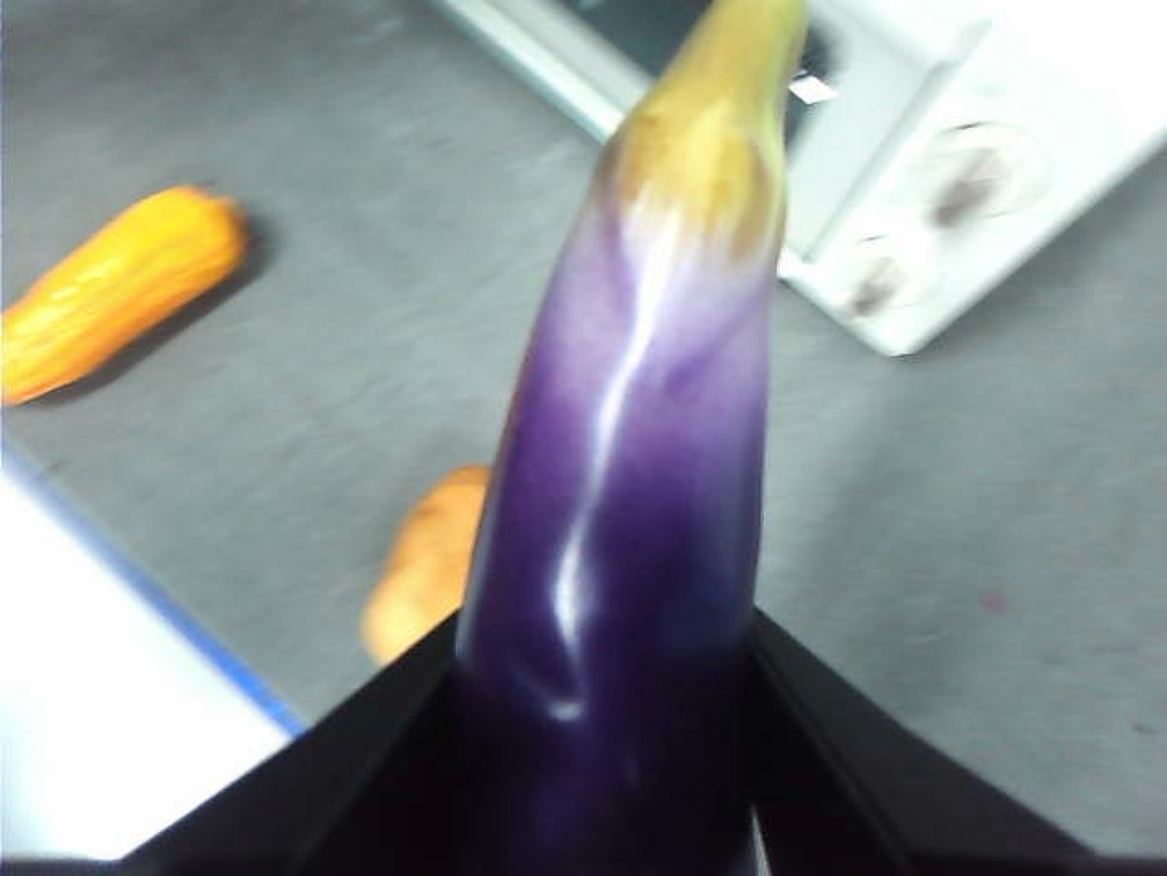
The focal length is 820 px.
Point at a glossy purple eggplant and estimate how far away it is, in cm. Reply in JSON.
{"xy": [629, 495], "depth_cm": 8.2}
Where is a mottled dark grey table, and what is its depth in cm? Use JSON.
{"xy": [1022, 550], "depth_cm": 41.4}
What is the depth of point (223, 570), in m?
0.372
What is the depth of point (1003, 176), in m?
0.281
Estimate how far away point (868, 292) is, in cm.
36.8
